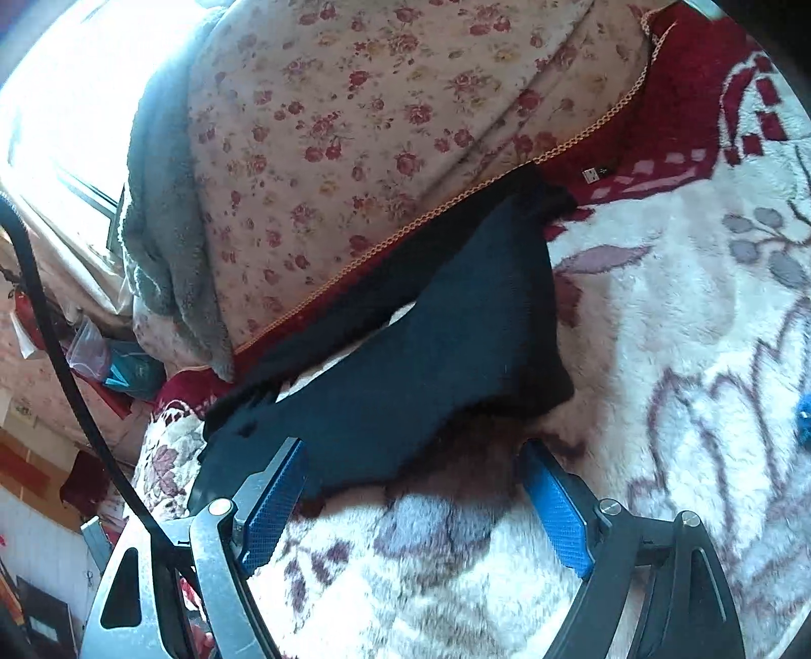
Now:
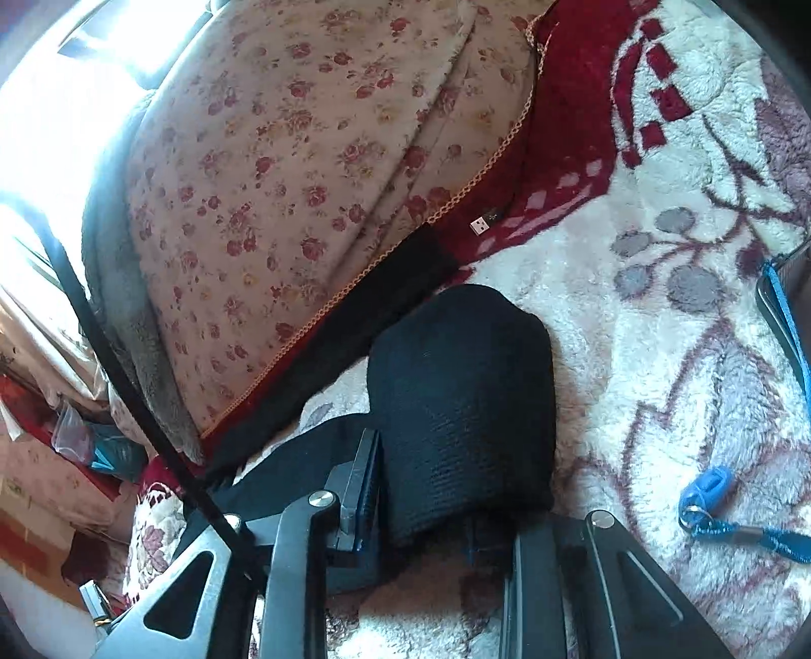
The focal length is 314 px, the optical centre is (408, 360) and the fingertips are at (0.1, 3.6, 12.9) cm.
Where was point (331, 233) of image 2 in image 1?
[431, 153]
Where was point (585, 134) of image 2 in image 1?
[693, 124]
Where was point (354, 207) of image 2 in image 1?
[461, 131]
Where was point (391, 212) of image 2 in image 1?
[498, 144]
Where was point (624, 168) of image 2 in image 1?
[725, 163]
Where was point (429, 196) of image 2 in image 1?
[537, 138]
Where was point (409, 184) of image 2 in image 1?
[520, 123]
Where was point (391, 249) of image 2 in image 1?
[492, 179]
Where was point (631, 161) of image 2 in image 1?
[732, 159]
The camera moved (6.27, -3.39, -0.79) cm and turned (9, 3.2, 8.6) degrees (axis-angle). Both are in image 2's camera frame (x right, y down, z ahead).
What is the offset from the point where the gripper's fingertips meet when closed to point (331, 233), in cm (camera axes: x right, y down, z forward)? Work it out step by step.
Same point in image 1: (431, 153)
Lens distortion: too large to triangulate
Depth ≈ 31.6 cm
Right of the camera ≈ -8.4 cm
Down from the camera ≈ -13.8 cm
From the fingertips = (right, down, depth) - fingertips = (-8.4, -13.8, 31.6) - (0.1, 3.6, 12.9) = (-8.5, -17.4, 18.7) cm
Would the fingertips close on that exact spot? no
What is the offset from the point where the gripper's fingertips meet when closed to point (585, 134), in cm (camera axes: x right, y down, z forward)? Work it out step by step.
Same point in image 1: (693, 124)
Lens distortion: too large to triangulate
Depth ≈ 17.0 cm
Right of the camera ≈ 14.1 cm
Down from the camera ≈ -17.9 cm
From the fingertips = (right, down, depth) - fingertips = (14.1, -17.9, 17.0) - (0.1, 3.6, 12.9) = (14.0, -21.5, 4.1) cm
Would the fingertips close on that exact spot? no
